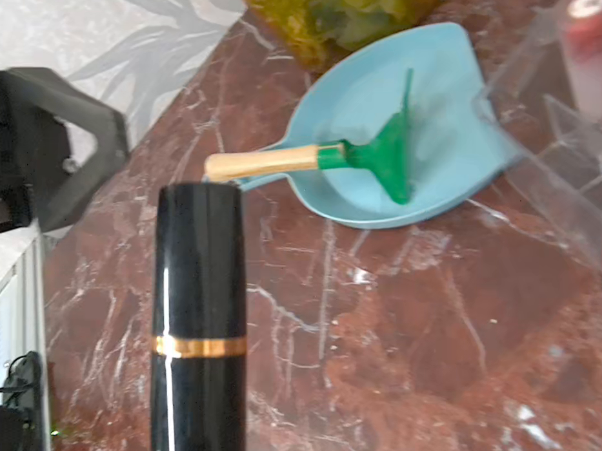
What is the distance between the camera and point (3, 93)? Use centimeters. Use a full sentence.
The estimated depth of point (3, 93) from the camera is 15.9 centimeters.
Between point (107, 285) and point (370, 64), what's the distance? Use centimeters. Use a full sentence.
The actual distance between point (107, 285) and point (370, 64) is close to 34.0 centimeters.
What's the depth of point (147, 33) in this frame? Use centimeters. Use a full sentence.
Looking through the camera, point (147, 33) is about 55.9 centimeters away.
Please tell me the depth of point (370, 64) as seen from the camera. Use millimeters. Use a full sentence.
From where the picture was taken, point (370, 64) is about 364 millimeters away.
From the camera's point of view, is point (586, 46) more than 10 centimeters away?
Yes
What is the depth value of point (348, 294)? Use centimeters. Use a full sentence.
Looking through the camera, point (348, 294) is about 30.3 centimeters away.
